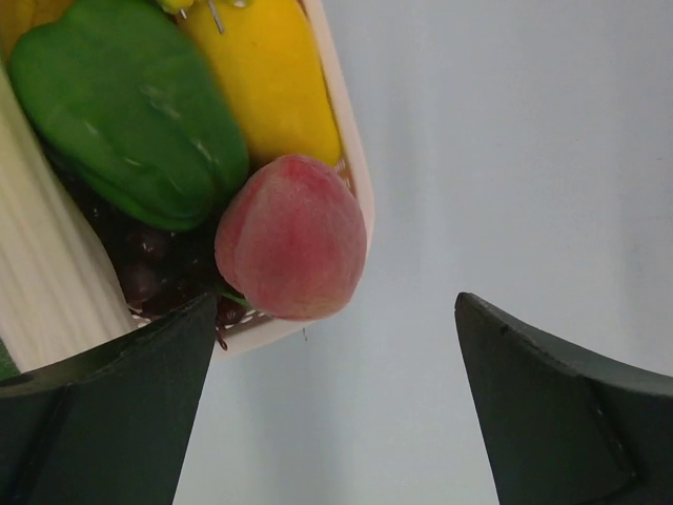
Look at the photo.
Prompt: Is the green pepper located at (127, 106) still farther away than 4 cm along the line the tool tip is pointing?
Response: Yes

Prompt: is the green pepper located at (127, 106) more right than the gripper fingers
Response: No

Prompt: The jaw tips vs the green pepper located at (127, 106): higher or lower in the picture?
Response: Lower

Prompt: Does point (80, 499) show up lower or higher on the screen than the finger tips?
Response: Lower

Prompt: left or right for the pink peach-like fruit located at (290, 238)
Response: Left

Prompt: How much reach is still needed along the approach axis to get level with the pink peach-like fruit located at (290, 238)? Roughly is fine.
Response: 0.03 m

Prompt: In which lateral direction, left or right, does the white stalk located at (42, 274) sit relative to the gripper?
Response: Left

